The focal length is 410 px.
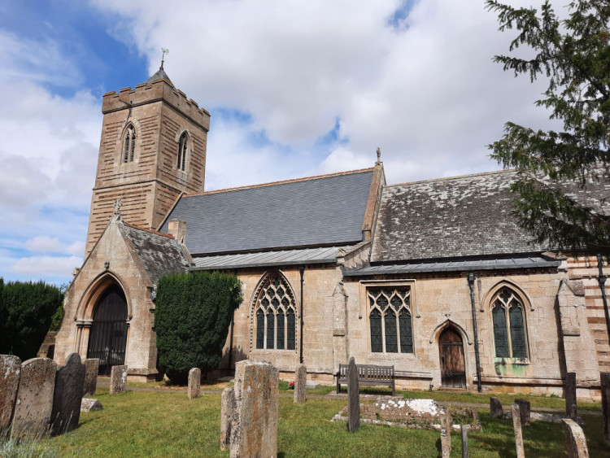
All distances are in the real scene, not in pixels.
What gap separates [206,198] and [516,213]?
21833mm

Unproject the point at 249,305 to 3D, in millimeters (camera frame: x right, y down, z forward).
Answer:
(-2582, 3543, 18984)

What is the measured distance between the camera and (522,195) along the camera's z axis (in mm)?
8219

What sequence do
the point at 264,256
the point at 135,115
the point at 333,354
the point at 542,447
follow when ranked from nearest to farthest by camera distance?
1. the point at 542,447
2. the point at 333,354
3. the point at 264,256
4. the point at 135,115

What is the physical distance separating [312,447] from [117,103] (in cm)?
2937

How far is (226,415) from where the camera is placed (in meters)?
8.02

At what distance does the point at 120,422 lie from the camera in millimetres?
9602

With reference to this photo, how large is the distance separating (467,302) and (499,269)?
170 centimetres

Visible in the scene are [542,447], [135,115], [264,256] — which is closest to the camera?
[542,447]

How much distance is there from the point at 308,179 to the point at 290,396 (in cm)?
1447

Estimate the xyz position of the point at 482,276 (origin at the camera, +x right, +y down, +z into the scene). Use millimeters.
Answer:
(6771, 1797, 15609)

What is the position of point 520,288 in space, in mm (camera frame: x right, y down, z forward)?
(7977, 2193, 15133)

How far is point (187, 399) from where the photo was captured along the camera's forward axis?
12.9 m

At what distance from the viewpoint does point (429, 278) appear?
1631 cm

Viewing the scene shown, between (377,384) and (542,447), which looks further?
(377,384)

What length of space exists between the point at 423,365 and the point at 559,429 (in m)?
6.61

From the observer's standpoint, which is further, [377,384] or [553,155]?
[377,384]

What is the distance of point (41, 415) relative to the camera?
8289mm

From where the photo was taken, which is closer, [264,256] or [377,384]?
[377,384]

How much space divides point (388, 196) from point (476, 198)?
4.65 meters

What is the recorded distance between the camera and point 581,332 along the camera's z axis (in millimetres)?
13914

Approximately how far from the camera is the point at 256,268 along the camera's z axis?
1905 cm

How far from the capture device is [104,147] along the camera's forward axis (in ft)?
97.0
